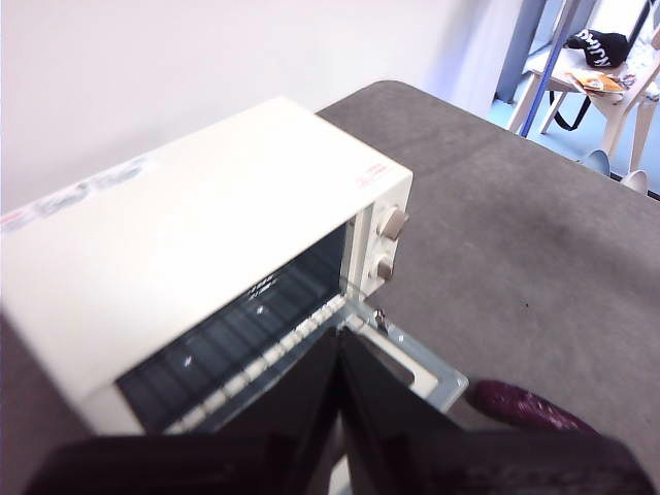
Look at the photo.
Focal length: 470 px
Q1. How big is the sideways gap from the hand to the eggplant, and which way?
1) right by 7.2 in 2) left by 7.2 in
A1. 1

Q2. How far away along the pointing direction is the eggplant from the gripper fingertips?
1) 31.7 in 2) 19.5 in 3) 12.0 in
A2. 3

